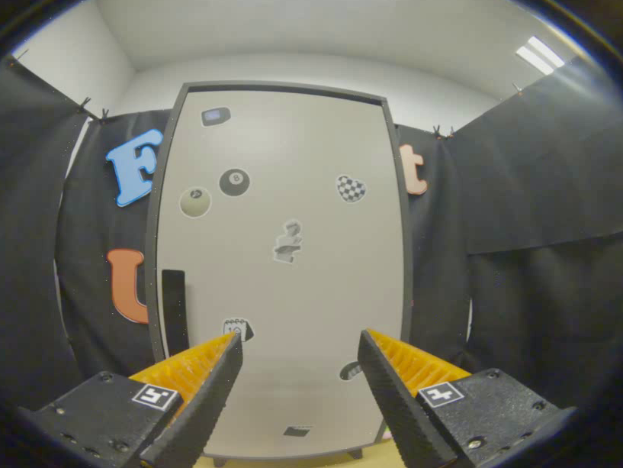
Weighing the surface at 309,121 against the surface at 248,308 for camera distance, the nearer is the surface at 248,308.
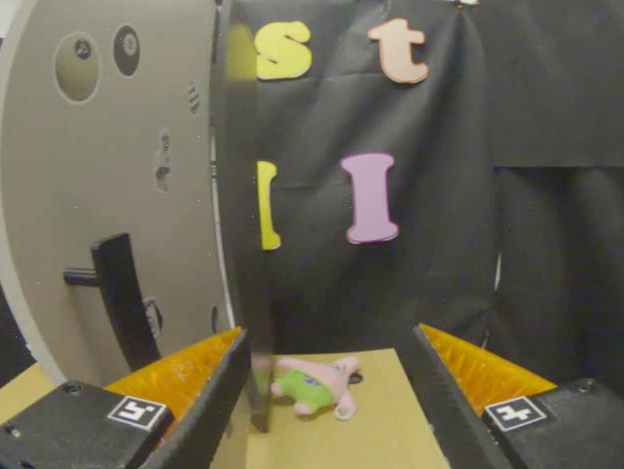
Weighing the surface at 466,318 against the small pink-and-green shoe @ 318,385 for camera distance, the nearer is the small pink-and-green shoe @ 318,385.
